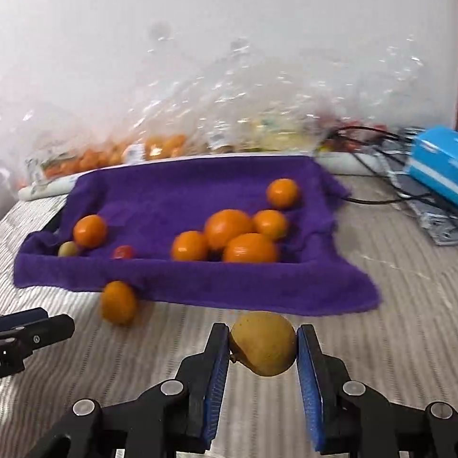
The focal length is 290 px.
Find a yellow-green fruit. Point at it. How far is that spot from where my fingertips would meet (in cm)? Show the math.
Where the fingertips would meet: pixel (265, 338), depth ≈ 12.9 cm
Yellow-green fruit: pixel (263, 341), depth ≈ 10.9 cm
Forward = object depth − fingertip depth = 10.9 − 12.9 = -2.0 cm
Right of the fingertips ≈ -0.1 cm
Down from the fingertips ≈ -0.5 cm
Total distance = √(forward² + right² + down²) = √((-2.0)² + (-0.1)² + (-0.5)²) = 2.1 cm
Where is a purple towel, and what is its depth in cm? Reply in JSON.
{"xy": [147, 203], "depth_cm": 36.4}
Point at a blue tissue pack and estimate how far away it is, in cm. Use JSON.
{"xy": [451, 162], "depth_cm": 26.4}
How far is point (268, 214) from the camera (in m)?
0.268
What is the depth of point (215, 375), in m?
0.087
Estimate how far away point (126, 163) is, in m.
0.460
